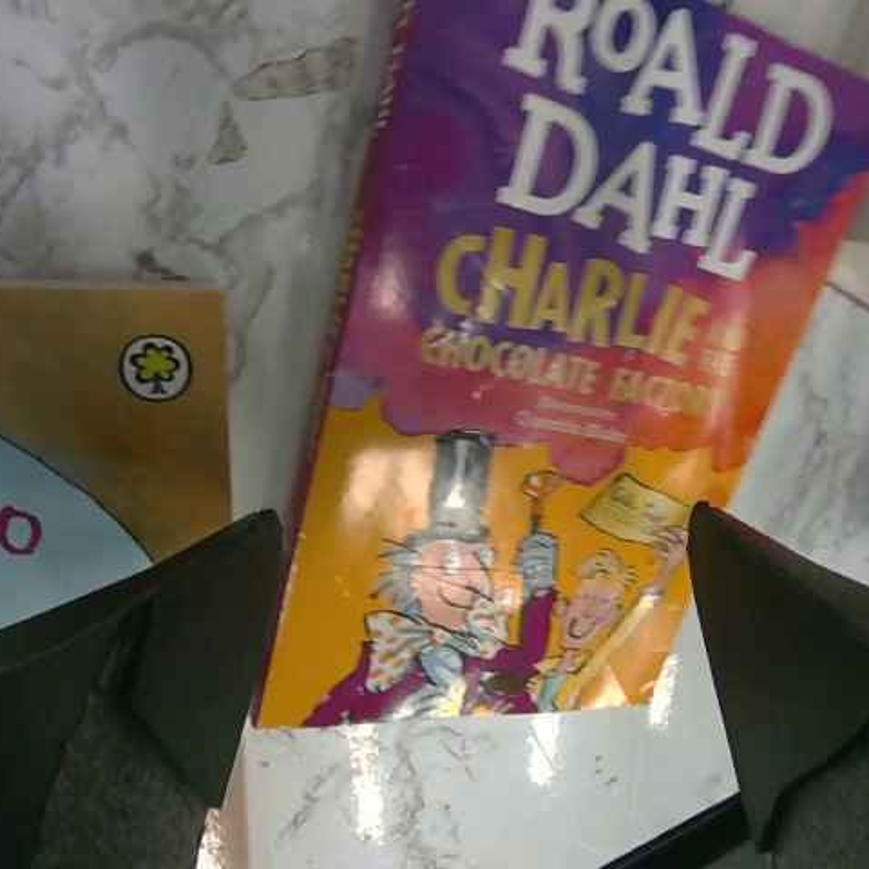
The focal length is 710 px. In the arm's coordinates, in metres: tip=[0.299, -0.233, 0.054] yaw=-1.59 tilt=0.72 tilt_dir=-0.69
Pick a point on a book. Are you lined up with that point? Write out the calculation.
Book: at (611, 194)
Going straight down, the gripper lands at: (425, 479)
Gap right in the picture ≈ 0.048 m
Gap up in the picture ≈ 0.066 m
Picture right, in the arm's axes = (cos(yaw), sin(yaw)) = (cos(-1.59), sin(-1.59)) = (-0.019, -1.000)
Picture up, in the arm's axes = (-sin(yaw), cos(yaw)) = (1.000, -0.019)
Move = gap right * picture right + gap up * picture up = 0.048 * (-0.019, -1.000) + 0.066 * (1.000, -0.019) = (0.065, -0.049) m
Goal = tip + move = (0.299, -0.233) + (0.065, -0.049) = (0.364, -0.282) m
Distance to move = sqrt(0.065^2 + (-0.049)^2) = 0.081 m
Lined up (within 0.02 m)? 0.081 >= 0.02, so no
